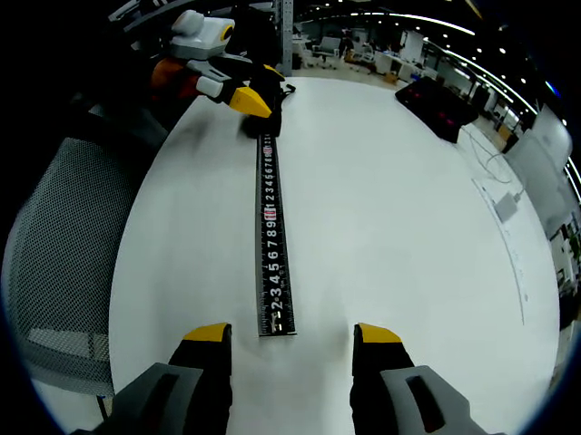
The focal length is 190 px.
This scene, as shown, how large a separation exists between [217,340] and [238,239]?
4.07 inches

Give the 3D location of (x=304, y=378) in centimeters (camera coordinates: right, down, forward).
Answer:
(0.9, 11.0, 11.3)

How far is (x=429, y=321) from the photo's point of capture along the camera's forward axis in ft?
0.424

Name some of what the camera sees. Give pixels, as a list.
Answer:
- mesh chair [64,272]

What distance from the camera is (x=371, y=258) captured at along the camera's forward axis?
0.161m

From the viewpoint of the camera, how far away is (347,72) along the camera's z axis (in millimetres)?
2652

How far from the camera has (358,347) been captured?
7.8 centimetres

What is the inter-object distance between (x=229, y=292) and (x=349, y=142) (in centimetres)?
24.4

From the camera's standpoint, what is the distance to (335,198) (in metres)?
0.195

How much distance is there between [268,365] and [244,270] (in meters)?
0.081

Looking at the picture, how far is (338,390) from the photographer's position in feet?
0.351

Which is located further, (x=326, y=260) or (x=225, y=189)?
(x=225, y=189)

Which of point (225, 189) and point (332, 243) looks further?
point (225, 189)

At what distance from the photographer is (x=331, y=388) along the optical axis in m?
0.108

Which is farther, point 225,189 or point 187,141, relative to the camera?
point 187,141

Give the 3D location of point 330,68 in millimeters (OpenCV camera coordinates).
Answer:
(761, -3225, 2712)

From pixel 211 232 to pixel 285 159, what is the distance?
0.408 feet

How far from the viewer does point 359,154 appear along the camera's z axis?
0.768ft
